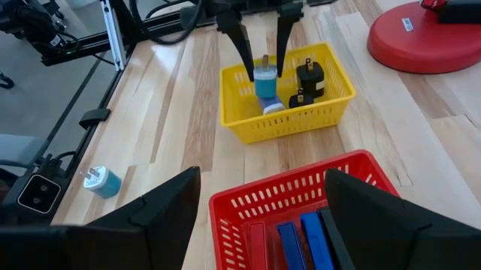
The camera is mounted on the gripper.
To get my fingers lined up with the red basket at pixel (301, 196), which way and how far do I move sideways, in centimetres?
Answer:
Right 5.1 centimetres.
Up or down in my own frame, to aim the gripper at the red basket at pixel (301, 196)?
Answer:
Down.
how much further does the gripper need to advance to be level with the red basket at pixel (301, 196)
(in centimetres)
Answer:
Approximately 11.4 centimetres.
